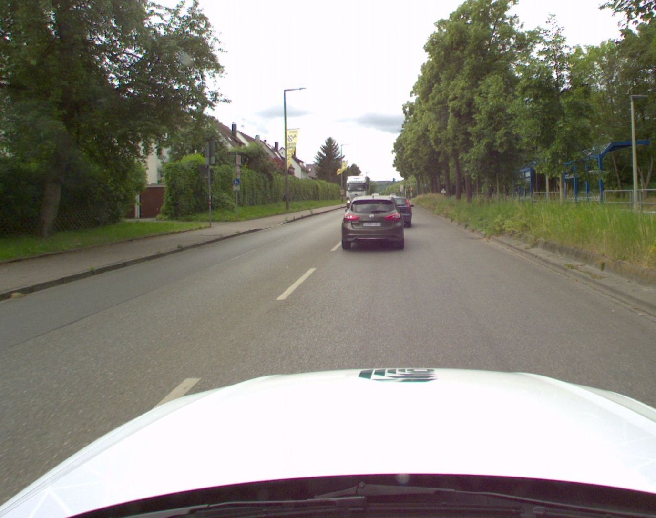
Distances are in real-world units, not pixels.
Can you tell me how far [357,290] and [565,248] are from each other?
200 inches

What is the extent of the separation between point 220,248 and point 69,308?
8109mm

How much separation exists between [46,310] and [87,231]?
1235 cm

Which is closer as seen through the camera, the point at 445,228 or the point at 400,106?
the point at 445,228

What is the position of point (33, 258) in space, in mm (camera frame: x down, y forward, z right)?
(-127, 12935, -7306)

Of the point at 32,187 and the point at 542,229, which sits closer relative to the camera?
the point at 542,229

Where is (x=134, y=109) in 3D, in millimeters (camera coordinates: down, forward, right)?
(-5015, 16038, -6379)

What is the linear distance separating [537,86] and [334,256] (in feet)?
27.8

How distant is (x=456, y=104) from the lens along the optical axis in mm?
27322

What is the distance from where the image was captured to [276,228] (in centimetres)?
2444

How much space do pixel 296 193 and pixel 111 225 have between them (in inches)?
1342

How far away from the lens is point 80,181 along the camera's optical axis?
1937cm

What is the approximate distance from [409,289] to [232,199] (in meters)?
26.1

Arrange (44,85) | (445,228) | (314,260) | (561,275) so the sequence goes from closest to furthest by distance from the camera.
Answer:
(561,275), (314,260), (44,85), (445,228)

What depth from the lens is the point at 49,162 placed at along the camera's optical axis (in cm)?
1886

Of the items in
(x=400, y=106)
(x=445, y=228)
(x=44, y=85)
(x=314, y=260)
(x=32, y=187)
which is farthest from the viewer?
(x=400, y=106)

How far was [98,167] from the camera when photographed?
66.2ft

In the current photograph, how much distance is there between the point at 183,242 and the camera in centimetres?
1696

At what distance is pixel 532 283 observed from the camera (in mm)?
7550

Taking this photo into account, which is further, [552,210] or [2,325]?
[552,210]

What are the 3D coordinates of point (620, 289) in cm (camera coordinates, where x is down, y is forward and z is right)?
(46, 636, 428)

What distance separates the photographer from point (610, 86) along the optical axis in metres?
32.1

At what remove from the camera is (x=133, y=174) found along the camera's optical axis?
20429 mm
